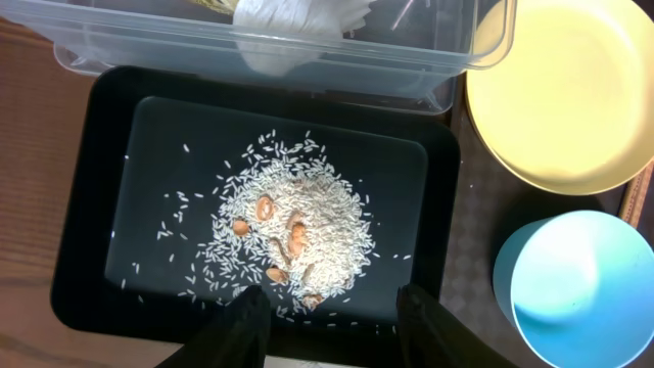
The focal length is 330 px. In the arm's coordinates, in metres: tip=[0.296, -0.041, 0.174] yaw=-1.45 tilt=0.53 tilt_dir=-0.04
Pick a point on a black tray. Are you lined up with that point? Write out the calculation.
Black tray: pixel (393, 151)
Where the gripper would land: (308, 239)
Gap right in the picture ≈ 0.072 m
Gap up in the picture ≈ 0.074 m
Picture right, in the arm's axes = (cos(yaw), sin(yaw)) = (cos(-1.45), sin(-1.45)) = (0.121, -0.993)
Picture up, in the arm's axes = (-sin(yaw), cos(yaw)) = (0.993, 0.121)
Move = gap right * picture right + gap up * picture up = 0.072 * (0.121, -0.993) + 0.074 * (0.993, 0.121) = (0.082, -0.063) m
Goal = tip + move = (0.296, -0.041) + (0.082, -0.063) = (0.378, -0.104) m
Distance to move = sqrt(0.082^2 + (-0.063)^2) = 0.103 m
Lined up (within 0.02 m)? 0.103 >= 0.02, so no
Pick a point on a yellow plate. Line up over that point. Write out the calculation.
Yellow plate: pixel (562, 100)
Where the gripper would land: (308, 239)
Gap right in the picture ≈ 0.224 m
Gap up in the picture ≈ 0.122 m
Picture right, in the arm's axes = (cos(yaw), sin(yaw)) = (cos(-1.45), sin(-1.45)) = (0.121, -0.993)
Picture up, in the arm's axes = (-sin(yaw), cos(yaw)) = (0.993, 0.121)
Move = gap right * picture right + gap up * picture up = 0.224 * (0.121, -0.993) + 0.122 * (0.993, 0.121) = (0.148, -0.208) m
Goal = tip + move = (0.296, -0.041) + (0.148, -0.208) = (0.444, -0.249) m
Distance to move = sqrt(0.148^2 + (-0.208)^2) = 0.255 m
Lined up before moving (within 0.02 m)? 0.255 >= 0.02, so no
